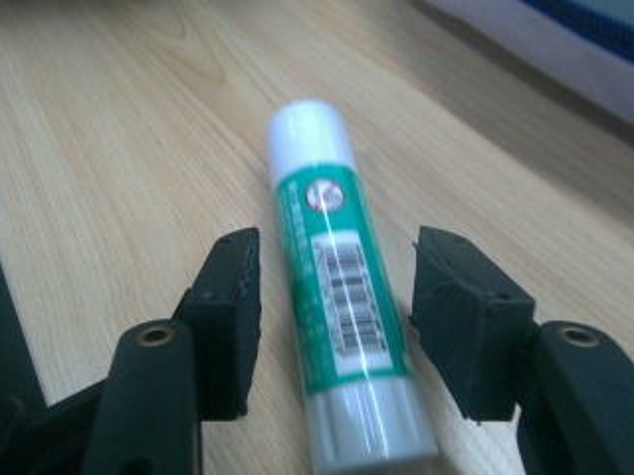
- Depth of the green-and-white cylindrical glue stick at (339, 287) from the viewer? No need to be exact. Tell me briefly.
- It's roughly 10 cm from the lens.
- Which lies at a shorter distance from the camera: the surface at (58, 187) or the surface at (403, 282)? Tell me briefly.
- The surface at (403, 282) is nearer.
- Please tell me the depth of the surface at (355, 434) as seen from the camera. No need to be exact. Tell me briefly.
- I'd say 8 cm.
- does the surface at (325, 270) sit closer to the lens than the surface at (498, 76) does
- Yes.
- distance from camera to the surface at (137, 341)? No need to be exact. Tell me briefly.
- It's 6 cm away.
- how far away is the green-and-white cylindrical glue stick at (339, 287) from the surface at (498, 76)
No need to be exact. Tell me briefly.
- My estimate is 12 cm.
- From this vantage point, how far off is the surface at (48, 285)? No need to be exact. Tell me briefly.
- Somewhere near 13 cm.
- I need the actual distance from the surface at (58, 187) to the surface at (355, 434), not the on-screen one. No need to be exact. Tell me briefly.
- Approximately 13 cm.
